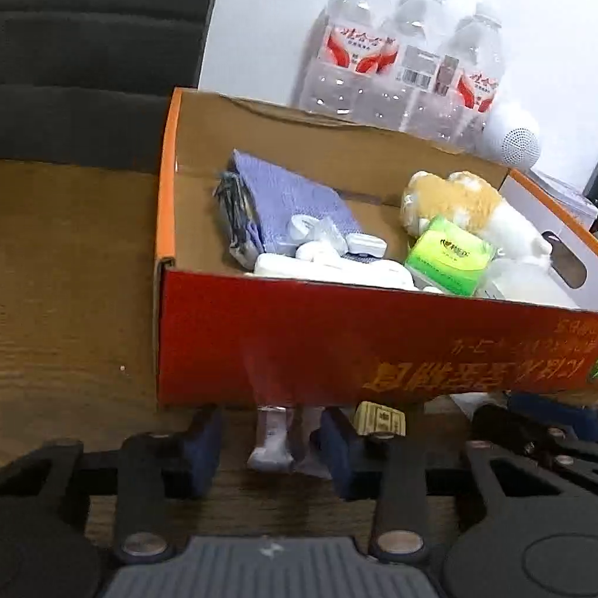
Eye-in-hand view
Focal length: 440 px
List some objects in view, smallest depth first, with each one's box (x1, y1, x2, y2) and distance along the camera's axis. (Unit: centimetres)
- green eraser: [405, 216, 495, 296], 27.0 cm
- purple cloth: [232, 151, 361, 253], 29.7 cm
- orange and white plush toy: [401, 171, 552, 269], 32.0 cm
- clear plastic water bottle: [405, 3, 505, 146], 36.5 cm
- white round device: [479, 101, 541, 170], 39.9 cm

